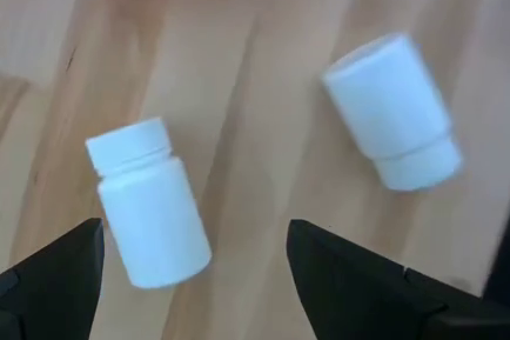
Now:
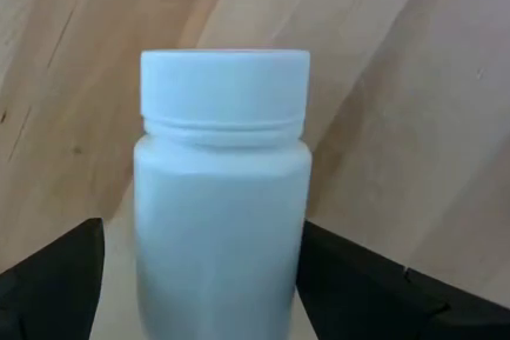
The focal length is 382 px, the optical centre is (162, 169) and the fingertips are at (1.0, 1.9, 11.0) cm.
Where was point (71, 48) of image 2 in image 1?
[69, 134]
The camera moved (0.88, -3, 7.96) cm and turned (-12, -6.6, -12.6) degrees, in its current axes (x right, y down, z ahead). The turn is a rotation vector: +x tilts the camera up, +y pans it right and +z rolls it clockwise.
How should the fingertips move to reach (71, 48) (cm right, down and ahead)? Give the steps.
In image 1: (69, 134)
Lens distortion: small
Without the rotation = (69, 134) rotated by (12, 6.6, 12.6) degrees = (130, 37)
Disparity in x = 130 - 71 = 59 px
Pixels from centre = 130 - 162 = -32 px
Depth = (focal length * move right - pixels from centre * move ahead) / disparity = (382 * 0.88 - (-32) * 7.96) / 59 = (336.16 - (-254.72)) / 59 = 590.88 / 59 = 10.0 cm
Right of the camera = (x - centre x) * depth / focal length = (71 - 162) * 10.0 / 382 = -2.4 cm
Down from the camera = (y - centre y) * depth / focal length = (48 - 169) * 10.0 / 382 = -3.2 cm
From the fingertips = (right, down, depth) - fingertips = (-2.4, -3.2, 10.0) - (1.0, 1.9, 11.0) = (-3.4, -5.1, -1.0) cm
Is that point where the fingertips would close? no
